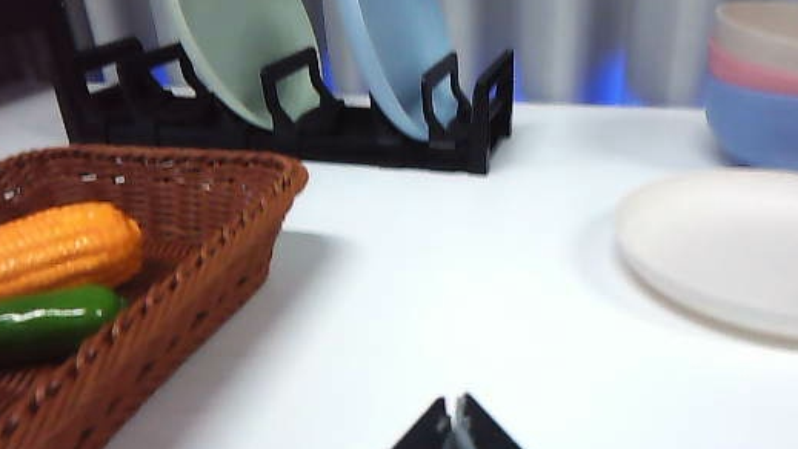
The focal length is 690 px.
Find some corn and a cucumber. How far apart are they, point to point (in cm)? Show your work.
Corn: at (43, 254), depth ~ 34.4 cm
Cucumber: at (28, 326), depth ~ 31.5 cm
Offset in the image plane ~ 3.5 cm
Depth offset = 34.4 - 31.5 = 2.9 cm
Total distance = sqrt(offset in the image plane**2 + depth offset**2) = sqrt(3.5**2 + 2.9**2) = 4.5 cm
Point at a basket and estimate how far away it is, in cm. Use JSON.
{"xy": [183, 300], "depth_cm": 29.7}
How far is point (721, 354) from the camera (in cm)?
35.6
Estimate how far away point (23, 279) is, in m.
0.34
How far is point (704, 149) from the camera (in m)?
0.63
